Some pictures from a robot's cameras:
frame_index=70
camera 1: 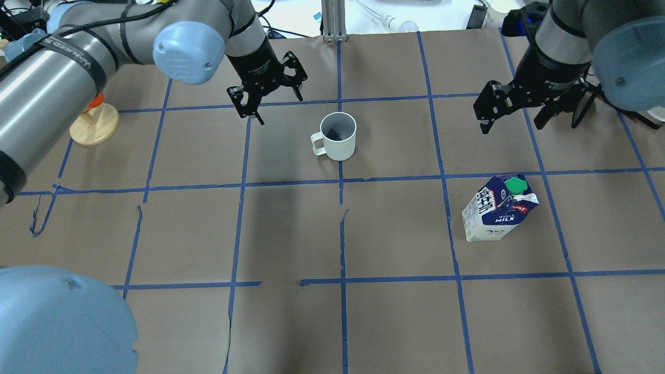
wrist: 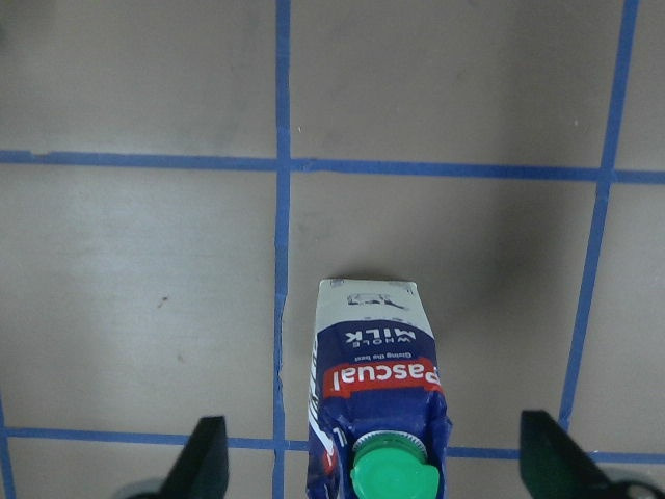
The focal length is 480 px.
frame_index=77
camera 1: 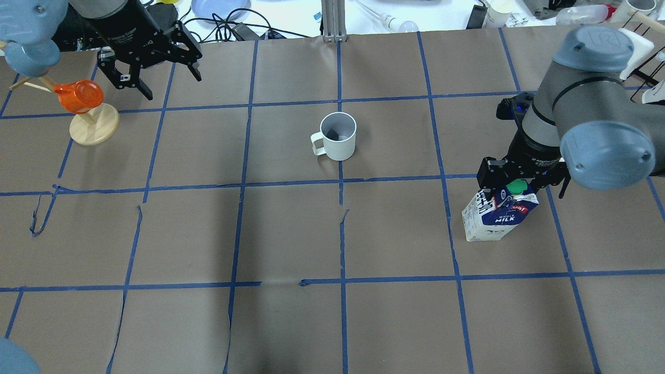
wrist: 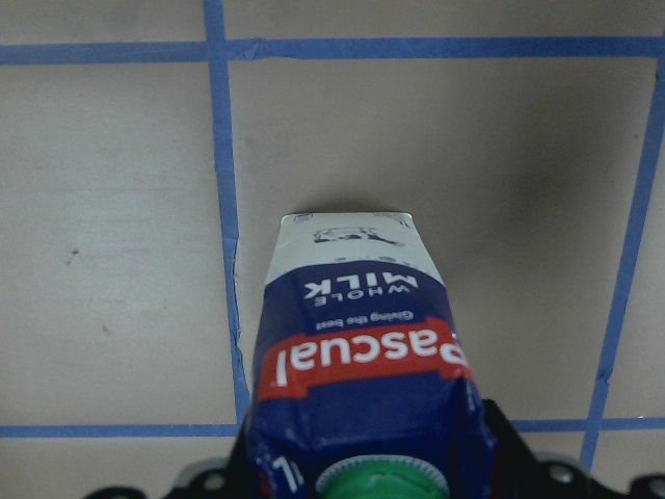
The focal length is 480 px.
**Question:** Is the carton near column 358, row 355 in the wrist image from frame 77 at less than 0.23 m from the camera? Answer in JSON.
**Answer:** {"result": true}

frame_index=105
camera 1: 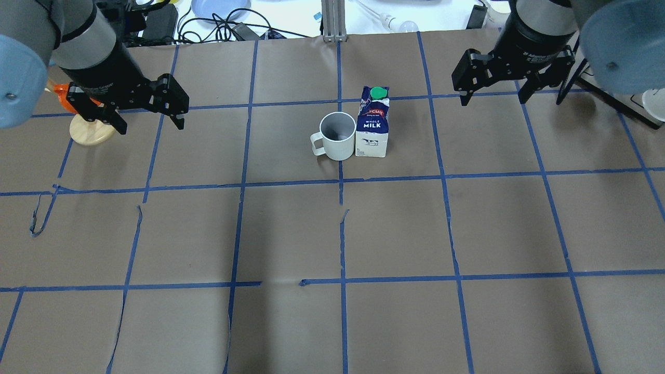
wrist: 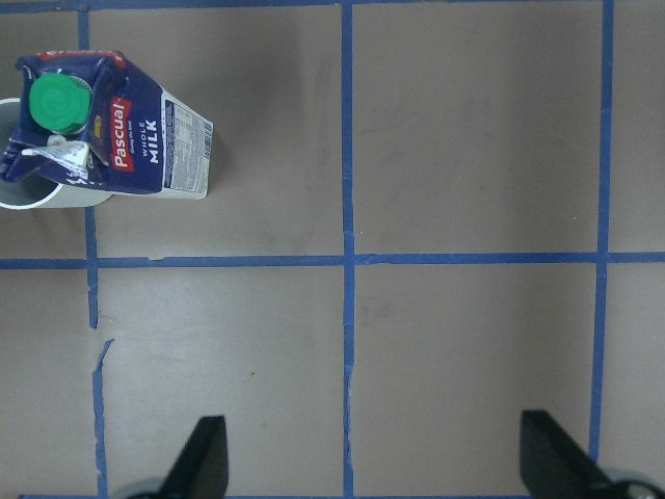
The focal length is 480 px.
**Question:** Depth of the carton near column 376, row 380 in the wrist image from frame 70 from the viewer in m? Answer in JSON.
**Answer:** {"result_m": 0.21}

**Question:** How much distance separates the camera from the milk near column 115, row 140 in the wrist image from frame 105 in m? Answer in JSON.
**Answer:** {"result_m": 0.28}

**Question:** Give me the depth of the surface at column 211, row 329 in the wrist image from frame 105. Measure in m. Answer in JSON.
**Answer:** {"result_m": 0.46}

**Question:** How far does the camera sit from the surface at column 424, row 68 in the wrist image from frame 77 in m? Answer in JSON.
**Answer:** {"result_m": 0.25}

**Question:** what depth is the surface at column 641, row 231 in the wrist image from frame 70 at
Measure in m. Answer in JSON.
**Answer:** {"result_m": 0.36}

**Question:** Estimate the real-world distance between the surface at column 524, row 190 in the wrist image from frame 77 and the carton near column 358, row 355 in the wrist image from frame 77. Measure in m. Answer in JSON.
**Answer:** {"result_m": 0.19}

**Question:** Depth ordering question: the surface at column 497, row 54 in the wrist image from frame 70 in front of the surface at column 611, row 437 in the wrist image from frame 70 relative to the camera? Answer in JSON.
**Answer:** {"result": true}

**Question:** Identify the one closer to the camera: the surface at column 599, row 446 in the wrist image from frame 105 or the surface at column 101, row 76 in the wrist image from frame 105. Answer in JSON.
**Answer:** {"result": "surface at column 101, row 76 in the wrist image from frame 105"}

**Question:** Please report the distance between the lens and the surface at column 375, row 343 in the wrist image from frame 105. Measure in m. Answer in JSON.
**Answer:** {"result_m": 0.46}

